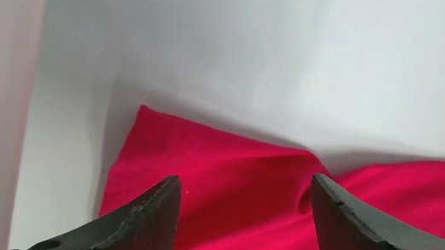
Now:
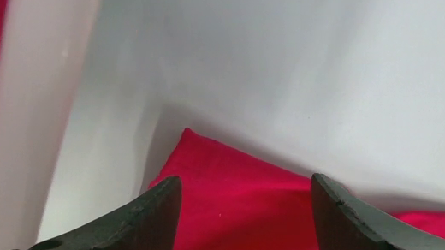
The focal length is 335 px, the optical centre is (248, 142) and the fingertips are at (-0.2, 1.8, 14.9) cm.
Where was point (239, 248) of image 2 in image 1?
[210, 223]
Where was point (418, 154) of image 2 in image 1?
[372, 110]
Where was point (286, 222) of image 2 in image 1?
[254, 190]
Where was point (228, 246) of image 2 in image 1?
[200, 222]
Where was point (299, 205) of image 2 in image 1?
[265, 171]
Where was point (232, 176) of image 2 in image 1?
[195, 150]
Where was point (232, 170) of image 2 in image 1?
[194, 144]
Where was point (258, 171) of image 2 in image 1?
[221, 142]
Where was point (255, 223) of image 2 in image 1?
[224, 196]
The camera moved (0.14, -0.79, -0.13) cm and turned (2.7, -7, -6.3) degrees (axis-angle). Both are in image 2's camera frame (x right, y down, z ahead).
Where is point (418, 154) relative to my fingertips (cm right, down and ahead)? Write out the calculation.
Same point in image 1: (372, 110)
Lens distortion: small
With the camera's turn undone = (372, 110) rotated by (-2.7, 7, 6.3) degrees = (423, 141)
Parallax in y = 141 − 154 = -13 px
Pixels from centre = 141 − 142 = -1 px
Depth = (focal length × move down − pixels from centre × move ahead) / parallax = (335 × (-0.79) − (-1) × (-0.13)) / (-13) = (-264.65 − 0.13) / (-13) = -264.78 / (-13) = 20.4 cm
Right of the camera ≈ 10.5 cm
Down from the camera ≈ 0.7 cm
Offset = (right, down, depth) − fingertips = (10.5, 0.7, 20.4) − (-0.2, 1.8, 14.9) = (10.7, -1.1, 5.5) cm
Between the fingers? no
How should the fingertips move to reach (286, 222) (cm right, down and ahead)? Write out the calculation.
Same point in image 1: (254, 190)
Lens distortion: small
With the camera's turn undone = (254, 190) rotated by (-2.7, 7, 6.3) degrees = (289, 209)
Parallax in y = 209 − 222 = -13 px
Pixels from centre = 209 − 142 = 67 px
Depth = (focal length × move down − pixels from centre × move ahead) / parallax = (335 × (-0.79) − 67 × (-0.13)) / (-13) = (-264.65 − (-8.71)) / (-13) = -255.94 / (-13) = 19.7 cm
Right of the camera = (x − centre x) × depth / focal length = (286 − 248) × 19.7 / 335 = 2.2 cm
Down from the camera = (y − centre y) × depth / focal length = (222 − 142) × 19.7 / 335 = 4.7 cm
Offset = (right, down, depth) − fingertips = (2.2, 4.7, 19.7) − (-0.2, 1.8, 14.9) = (2.4, 2.9, 4.8) cm
Between the fingers? no
